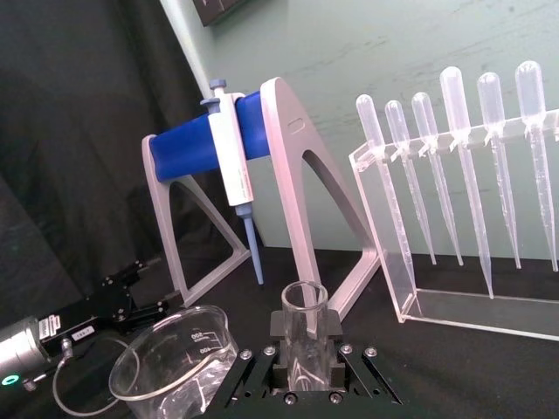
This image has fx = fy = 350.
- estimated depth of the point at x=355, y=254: 55 centimetres
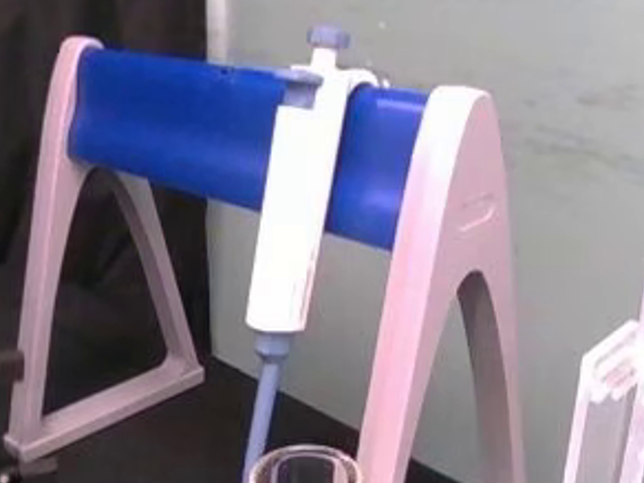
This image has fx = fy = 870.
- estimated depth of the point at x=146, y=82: 50 centimetres
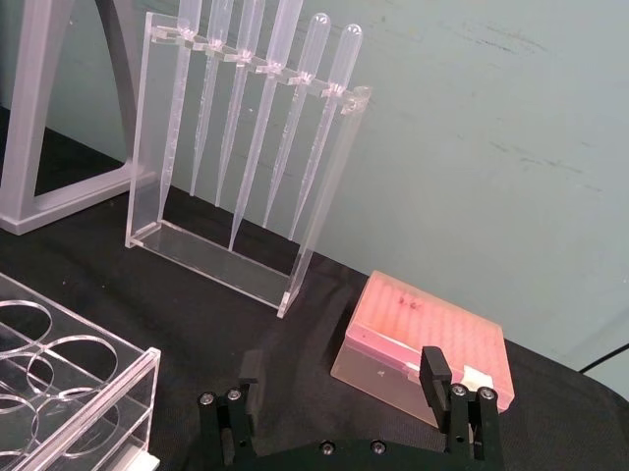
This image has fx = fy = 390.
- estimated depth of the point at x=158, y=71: 28 centimetres
